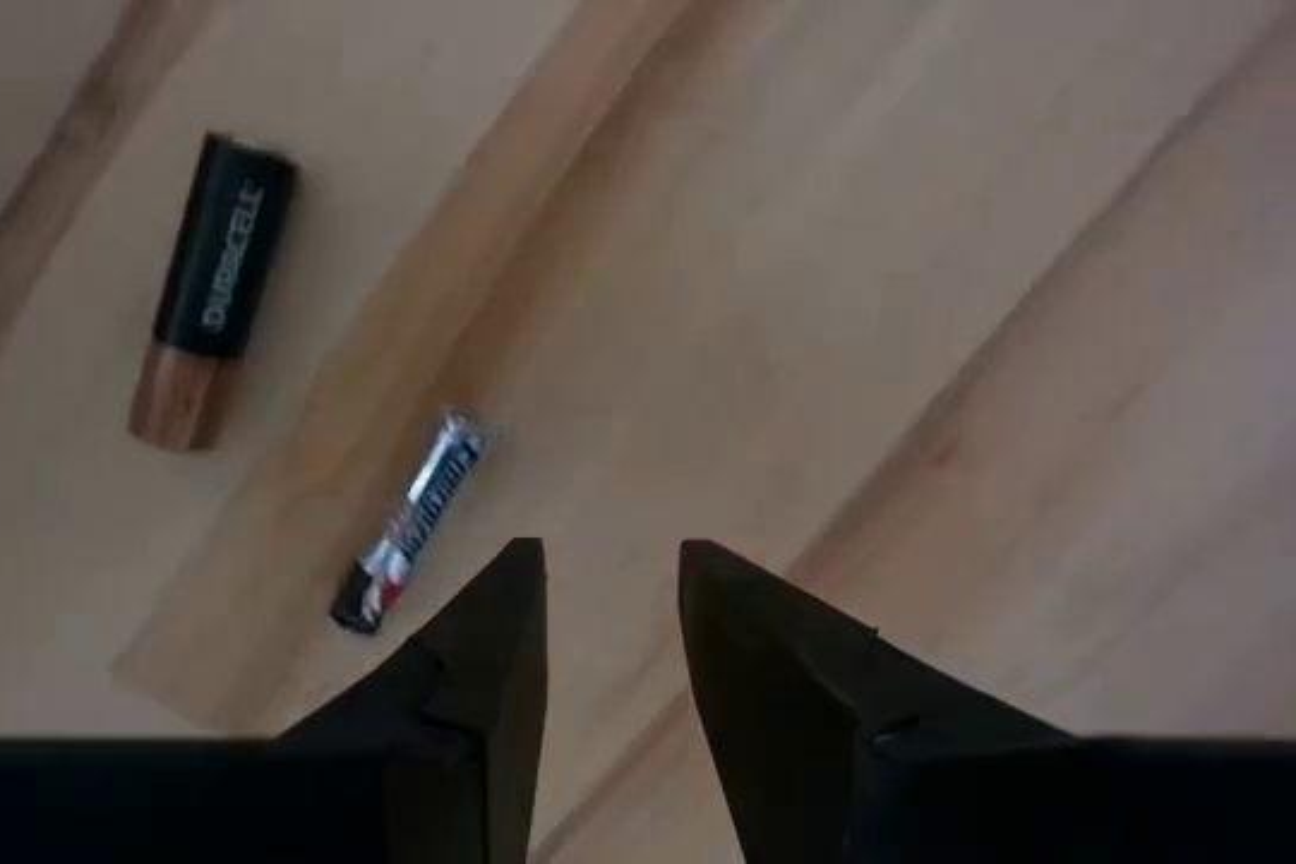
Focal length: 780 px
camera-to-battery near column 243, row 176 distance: 112 mm
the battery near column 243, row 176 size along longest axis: 49 mm
